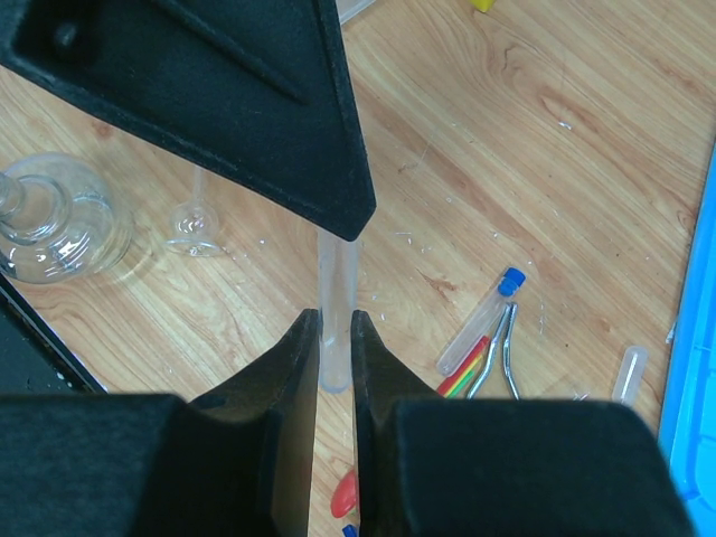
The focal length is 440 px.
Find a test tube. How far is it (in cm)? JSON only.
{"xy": [337, 252], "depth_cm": 13.2}
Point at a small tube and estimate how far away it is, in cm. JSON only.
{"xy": [624, 392], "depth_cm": 28.2}
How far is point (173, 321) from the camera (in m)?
0.286
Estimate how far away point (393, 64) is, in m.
0.318
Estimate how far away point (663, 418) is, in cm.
27.1
